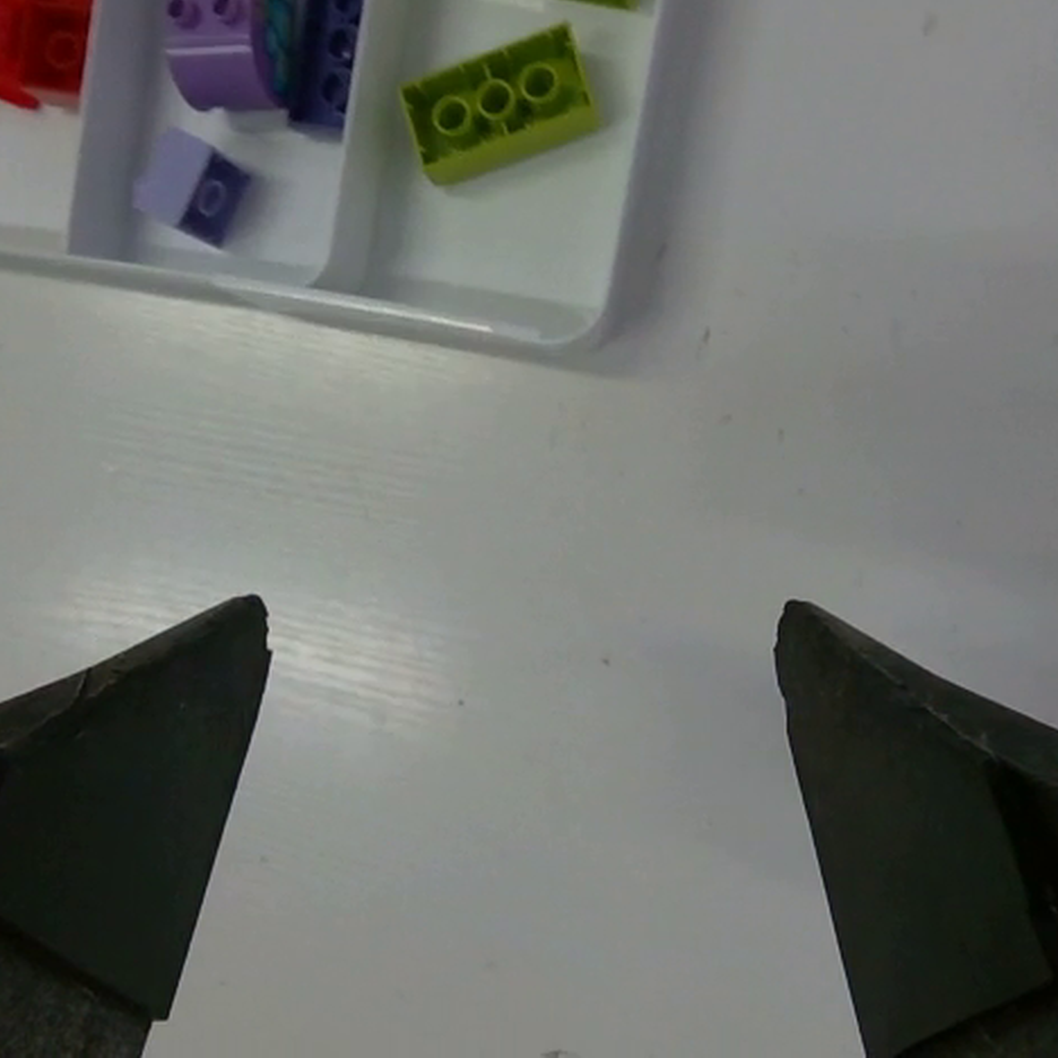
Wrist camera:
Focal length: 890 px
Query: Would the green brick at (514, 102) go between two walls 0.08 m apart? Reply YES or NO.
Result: YES.
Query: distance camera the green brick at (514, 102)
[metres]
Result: Estimated at 0.302 m.
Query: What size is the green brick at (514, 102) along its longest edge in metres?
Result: close to 0.063 m
